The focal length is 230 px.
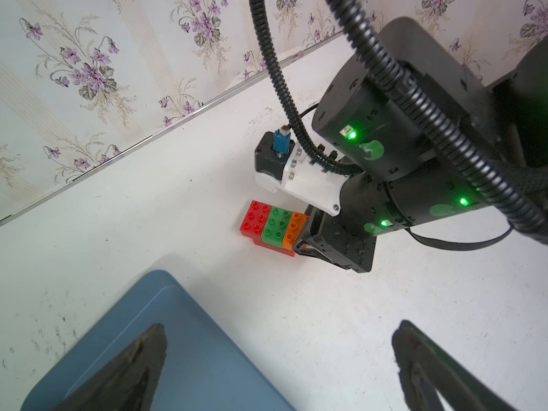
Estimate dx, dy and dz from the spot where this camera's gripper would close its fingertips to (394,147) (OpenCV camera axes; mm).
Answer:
(62, -79, 27)

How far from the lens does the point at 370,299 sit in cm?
29.9

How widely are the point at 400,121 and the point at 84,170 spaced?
58.8 cm

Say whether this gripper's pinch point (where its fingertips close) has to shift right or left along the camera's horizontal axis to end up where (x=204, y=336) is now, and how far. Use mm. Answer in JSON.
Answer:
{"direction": "left", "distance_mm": 90}

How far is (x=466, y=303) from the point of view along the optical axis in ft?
0.934

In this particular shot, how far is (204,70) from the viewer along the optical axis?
0.529 metres

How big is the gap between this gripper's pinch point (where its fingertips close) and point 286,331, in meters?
0.219

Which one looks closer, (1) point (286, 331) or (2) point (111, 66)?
(1) point (286, 331)

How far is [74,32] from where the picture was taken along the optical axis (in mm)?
372

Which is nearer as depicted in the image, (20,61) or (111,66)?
(20,61)

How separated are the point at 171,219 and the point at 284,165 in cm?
27.2

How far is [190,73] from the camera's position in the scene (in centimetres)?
51.2

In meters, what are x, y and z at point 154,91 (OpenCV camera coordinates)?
(-0.248, -0.224, 0.488)

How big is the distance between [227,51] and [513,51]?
0.608 m

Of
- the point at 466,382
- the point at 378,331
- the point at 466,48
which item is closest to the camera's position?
the point at 466,382

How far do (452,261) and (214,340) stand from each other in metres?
0.332

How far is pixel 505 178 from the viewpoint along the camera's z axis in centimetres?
9.2

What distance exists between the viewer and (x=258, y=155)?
19.7cm

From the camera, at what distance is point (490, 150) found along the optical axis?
103 millimetres

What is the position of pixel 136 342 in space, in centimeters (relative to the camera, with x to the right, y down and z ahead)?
(-4.7, 4.4, 8.2)

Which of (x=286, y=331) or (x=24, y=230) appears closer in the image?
(x=286, y=331)

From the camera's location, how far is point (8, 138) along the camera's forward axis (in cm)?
39.5

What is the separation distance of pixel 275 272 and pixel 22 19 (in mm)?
490

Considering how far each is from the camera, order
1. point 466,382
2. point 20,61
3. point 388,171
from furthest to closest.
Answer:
point 20,61 → point 388,171 → point 466,382

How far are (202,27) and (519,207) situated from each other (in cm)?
57.7

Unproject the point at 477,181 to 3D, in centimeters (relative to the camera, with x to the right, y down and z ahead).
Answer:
(8.5, -0.9, 9.3)

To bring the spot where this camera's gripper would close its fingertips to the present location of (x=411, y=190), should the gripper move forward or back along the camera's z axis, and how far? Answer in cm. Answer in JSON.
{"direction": "forward", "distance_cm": 5.0}
